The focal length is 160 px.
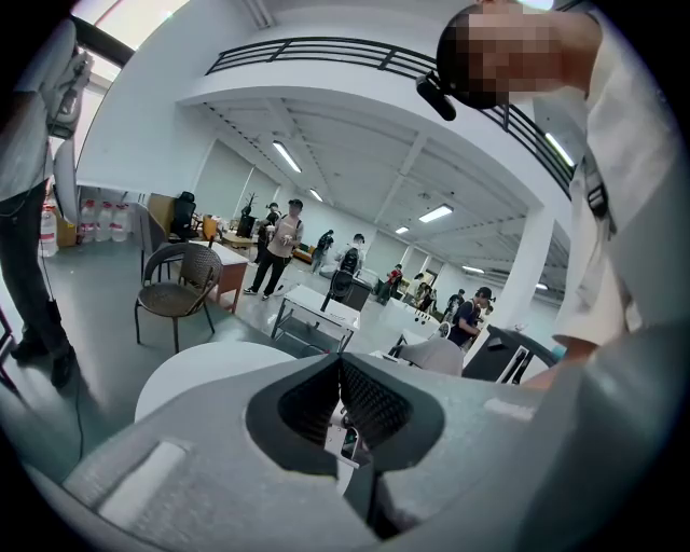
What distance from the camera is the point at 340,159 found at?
285.5cm

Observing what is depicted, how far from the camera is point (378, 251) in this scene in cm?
460.9

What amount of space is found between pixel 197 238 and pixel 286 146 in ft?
9.109

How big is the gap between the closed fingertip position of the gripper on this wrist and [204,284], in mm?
1268

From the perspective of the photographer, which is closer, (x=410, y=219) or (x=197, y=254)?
(x=197, y=254)

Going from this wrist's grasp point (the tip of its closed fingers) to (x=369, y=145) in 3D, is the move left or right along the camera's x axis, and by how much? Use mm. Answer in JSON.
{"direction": "right", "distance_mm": 422}

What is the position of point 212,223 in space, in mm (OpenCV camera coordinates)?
(-2813, -1074, 2966)

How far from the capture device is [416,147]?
1457 mm

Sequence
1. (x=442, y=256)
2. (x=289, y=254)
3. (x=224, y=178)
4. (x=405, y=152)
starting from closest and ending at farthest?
(x=405, y=152) → (x=289, y=254) → (x=224, y=178) → (x=442, y=256)

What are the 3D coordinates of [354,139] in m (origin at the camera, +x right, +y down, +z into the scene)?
(0.204, -2.029, 2.073)

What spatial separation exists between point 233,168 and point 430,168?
15.292ft

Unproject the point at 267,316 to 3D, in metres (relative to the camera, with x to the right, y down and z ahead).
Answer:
(-1.051, 0.638, 2.192)

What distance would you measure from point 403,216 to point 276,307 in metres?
3.776

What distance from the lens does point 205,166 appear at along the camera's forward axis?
2667 millimetres

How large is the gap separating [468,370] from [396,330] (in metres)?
2.777

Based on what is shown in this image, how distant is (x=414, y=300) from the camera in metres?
4.007

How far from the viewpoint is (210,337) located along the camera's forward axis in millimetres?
1070

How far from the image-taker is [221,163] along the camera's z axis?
3048 millimetres

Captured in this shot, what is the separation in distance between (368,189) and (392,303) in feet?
9.491

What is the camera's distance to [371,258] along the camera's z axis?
466.3cm

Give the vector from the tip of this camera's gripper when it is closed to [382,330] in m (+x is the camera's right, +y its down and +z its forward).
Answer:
(0.875, 1.191, 3.197)

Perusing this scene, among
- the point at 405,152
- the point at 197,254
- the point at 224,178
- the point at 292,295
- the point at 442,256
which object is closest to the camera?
the point at 197,254

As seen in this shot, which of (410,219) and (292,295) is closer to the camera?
(292,295)

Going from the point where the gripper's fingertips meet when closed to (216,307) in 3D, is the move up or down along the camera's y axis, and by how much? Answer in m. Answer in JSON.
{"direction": "down", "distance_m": 0.323}

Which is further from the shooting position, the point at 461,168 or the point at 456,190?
the point at 456,190

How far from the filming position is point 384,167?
2.531 meters

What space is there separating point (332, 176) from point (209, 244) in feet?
11.432
